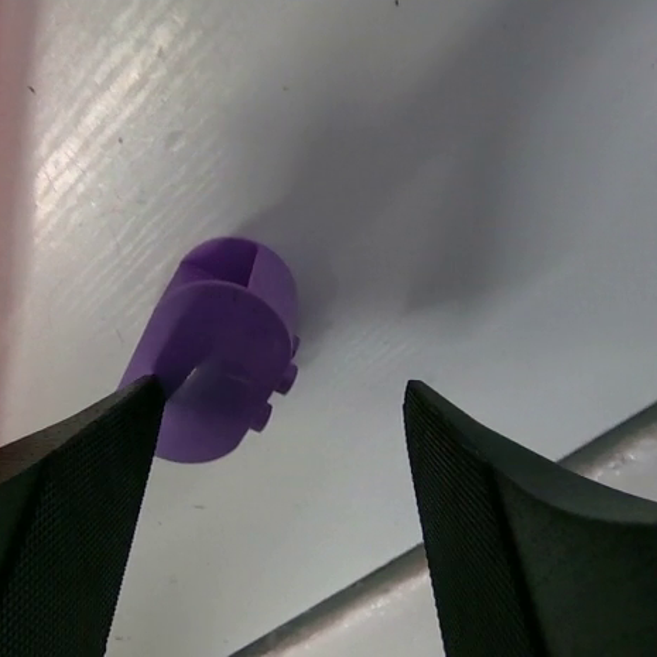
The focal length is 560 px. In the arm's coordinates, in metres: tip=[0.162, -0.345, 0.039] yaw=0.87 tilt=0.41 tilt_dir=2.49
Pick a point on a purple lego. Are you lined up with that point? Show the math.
Purple lego: at (222, 349)
Going straight down, the gripper lands at: (280, 387)
Offset right in the picture ~ -0.015 m
Offset up in the picture ~ 0.013 m
Picture right, in the arm's axes = (cos(yaw), sin(yaw)) = (cos(0.87), sin(0.87)) = (0.645, 0.764)
Picture up, in the arm's axes = (-sin(yaw), cos(yaw)) = (-0.764, 0.645)
Move = offset right * picture right + offset up * picture up = -0.015 * (0.645, 0.764) + 0.013 * (-0.764, 0.645) = (-0.020, -0.003) m
New position = tip + move = (0.162, -0.345) + (-0.020, -0.003) = (0.142, -0.348) m
Length of the move = sqrt((-0.020)**2 + (-0.003)**2) = 0.02022 m
Lined up (within 0.02 m)? 0.02022 >= 0.02, so no
